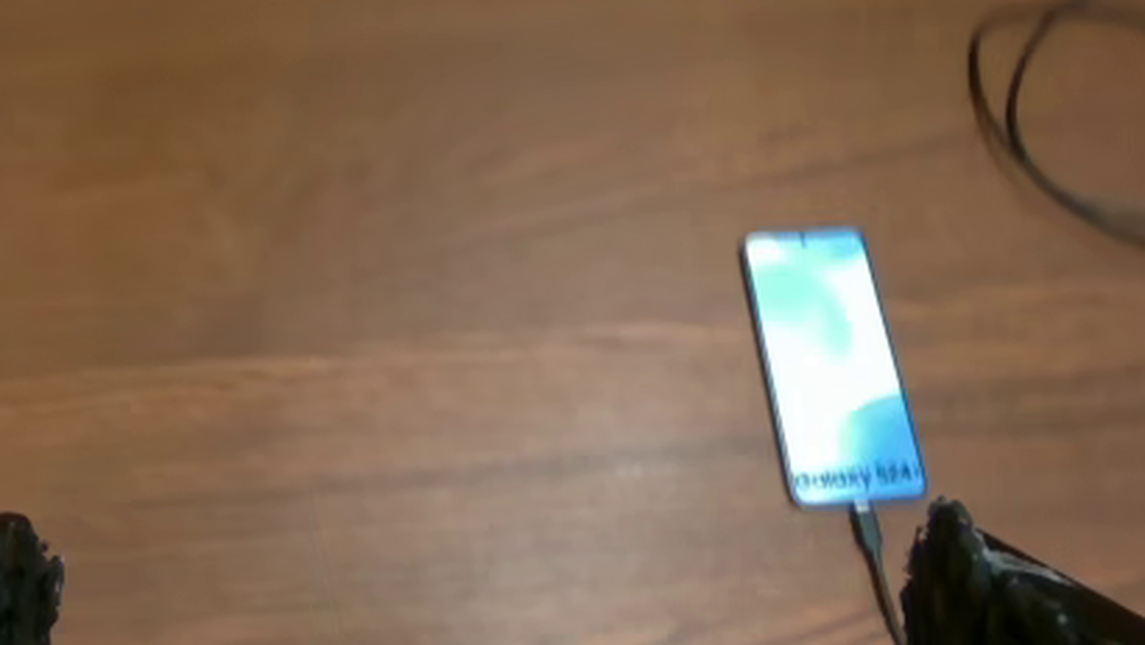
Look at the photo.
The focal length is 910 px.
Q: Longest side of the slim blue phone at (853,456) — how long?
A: I'd guess 158 mm.
